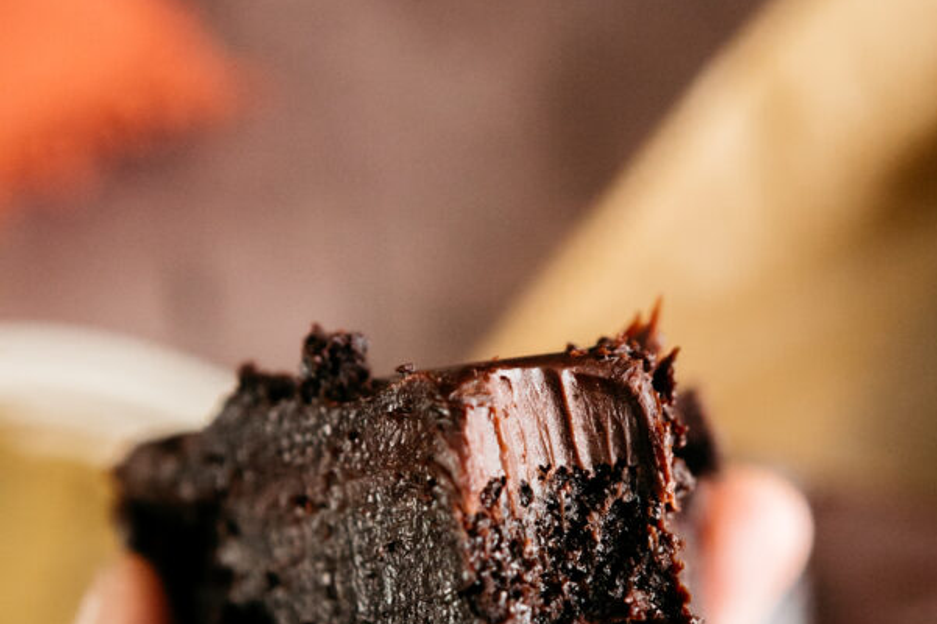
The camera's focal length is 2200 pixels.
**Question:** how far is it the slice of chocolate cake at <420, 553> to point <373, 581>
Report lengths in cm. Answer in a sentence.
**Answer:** In the real scene, the slice of chocolate cake at <420, 553> and point <373, 581> are separated by 0.9 cm, point to point.

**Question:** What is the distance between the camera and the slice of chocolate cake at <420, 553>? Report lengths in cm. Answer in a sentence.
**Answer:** Relative to the camera, the slice of chocolate cake at <420, 553> sits at a depth of 21.9 cm.

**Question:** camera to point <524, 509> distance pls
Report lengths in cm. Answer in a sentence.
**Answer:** Point <524, 509> has a depth from the camera of 21.6 cm.

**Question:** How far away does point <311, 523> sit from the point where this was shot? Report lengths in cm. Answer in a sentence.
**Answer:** Seen from the camera, point <311, 523> lies at a depth of 23.1 cm.

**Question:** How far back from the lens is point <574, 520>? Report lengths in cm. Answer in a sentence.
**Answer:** Measured from the camera, point <574, 520> is 21.8 cm away.

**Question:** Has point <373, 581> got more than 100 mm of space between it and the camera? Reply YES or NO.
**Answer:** YES

